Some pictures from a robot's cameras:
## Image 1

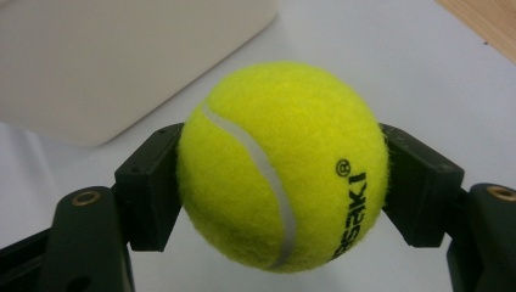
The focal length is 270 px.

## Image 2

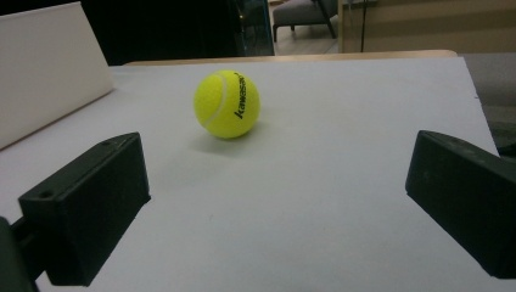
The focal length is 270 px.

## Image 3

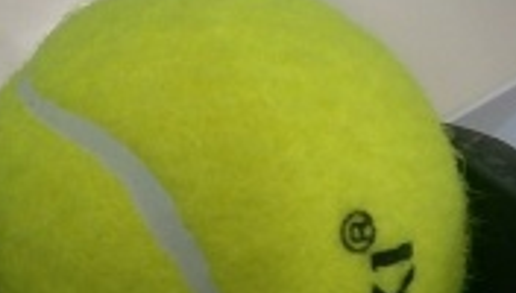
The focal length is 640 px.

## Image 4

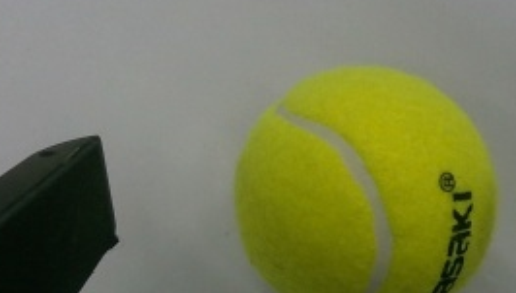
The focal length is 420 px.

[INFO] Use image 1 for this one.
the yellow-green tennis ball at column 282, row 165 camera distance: 7 centimeters
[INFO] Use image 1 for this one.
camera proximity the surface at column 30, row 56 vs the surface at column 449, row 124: The surface at column 30, row 56
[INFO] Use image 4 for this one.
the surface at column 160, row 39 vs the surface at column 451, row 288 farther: The surface at column 160, row 39
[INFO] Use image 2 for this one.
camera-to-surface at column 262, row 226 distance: 17 centimeters
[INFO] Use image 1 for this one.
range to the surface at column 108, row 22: 15 centimeters
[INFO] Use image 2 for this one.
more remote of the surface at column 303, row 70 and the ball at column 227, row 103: The surface at column 303, row 70
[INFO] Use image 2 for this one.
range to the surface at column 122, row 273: 17 centimeters
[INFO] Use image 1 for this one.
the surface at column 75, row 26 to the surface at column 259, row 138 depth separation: 7 centimeters
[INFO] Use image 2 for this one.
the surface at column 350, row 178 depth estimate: 20 centimeters
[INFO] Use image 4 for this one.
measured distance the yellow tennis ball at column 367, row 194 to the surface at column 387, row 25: 10 centimeters
